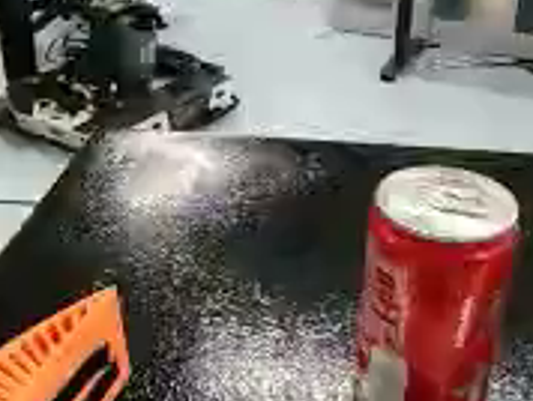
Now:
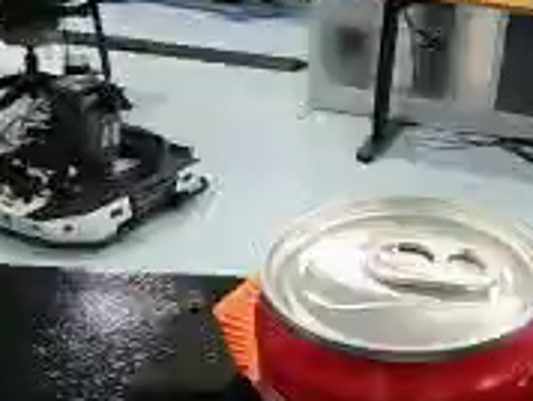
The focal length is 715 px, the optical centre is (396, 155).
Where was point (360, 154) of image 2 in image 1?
[383, 74]
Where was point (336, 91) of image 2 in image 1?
[358, 12]
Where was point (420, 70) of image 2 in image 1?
out of view
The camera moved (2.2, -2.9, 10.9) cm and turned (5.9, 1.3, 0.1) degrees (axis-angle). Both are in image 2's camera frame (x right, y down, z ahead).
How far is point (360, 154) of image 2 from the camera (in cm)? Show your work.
Match in image 1: (383, 74)
Lens distortion: small
Corrected for the turn = (383, 74) rotated by (-5.9, -1.3, -0.1) degrees = (367, 148)
Shift in x = 367 − 360 = 7 px, too small to triangulate
Depth ≈ 287.4 cm
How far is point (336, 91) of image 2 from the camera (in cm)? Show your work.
Match in image 1: (358, 12)
Lens distortion: small
Corrected for the turn = (358, 12) rotated by (-5.9, -1.3, -0.1) degrees = (342, 87)
Shift in x = 342 − 336 = 6 px, too small to triangulate
Depth ≈ 344.9 cm
